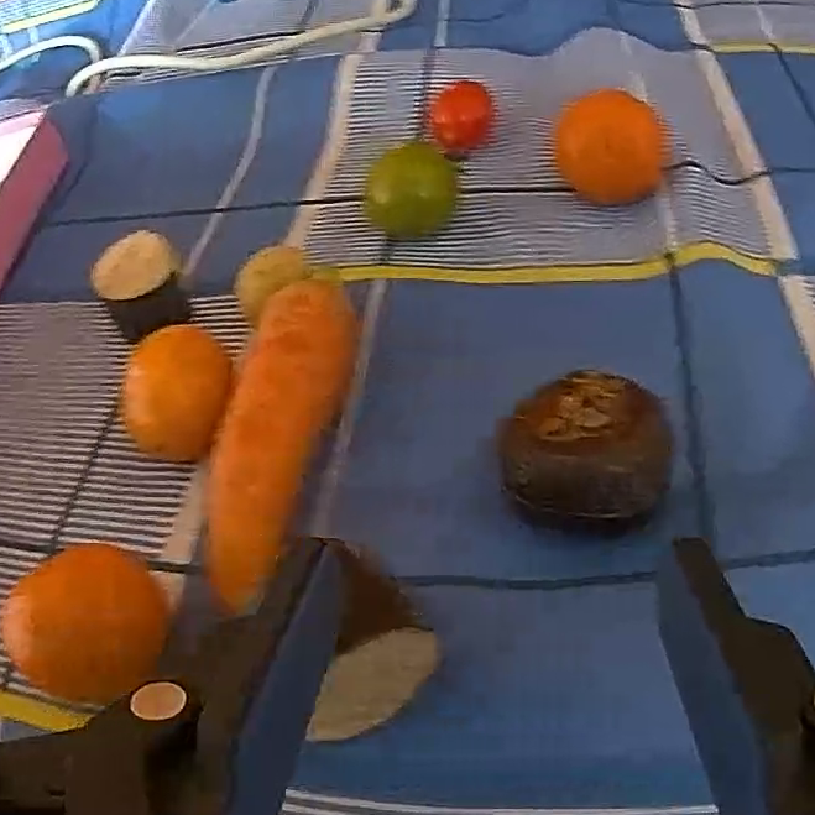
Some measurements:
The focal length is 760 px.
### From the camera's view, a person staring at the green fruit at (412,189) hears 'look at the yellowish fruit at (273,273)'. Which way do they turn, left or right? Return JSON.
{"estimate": "left"}

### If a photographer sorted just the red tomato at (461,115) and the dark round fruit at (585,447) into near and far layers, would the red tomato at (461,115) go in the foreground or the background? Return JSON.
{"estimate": "the background"}

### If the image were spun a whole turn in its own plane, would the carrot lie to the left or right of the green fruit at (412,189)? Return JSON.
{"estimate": "left"}

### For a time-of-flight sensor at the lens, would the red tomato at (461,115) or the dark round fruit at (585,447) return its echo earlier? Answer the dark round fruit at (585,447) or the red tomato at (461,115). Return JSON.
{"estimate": "the dark round fruit"}

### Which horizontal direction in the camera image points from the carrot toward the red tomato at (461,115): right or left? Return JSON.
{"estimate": "right"}

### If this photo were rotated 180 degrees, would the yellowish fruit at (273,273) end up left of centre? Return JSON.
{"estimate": "no"}

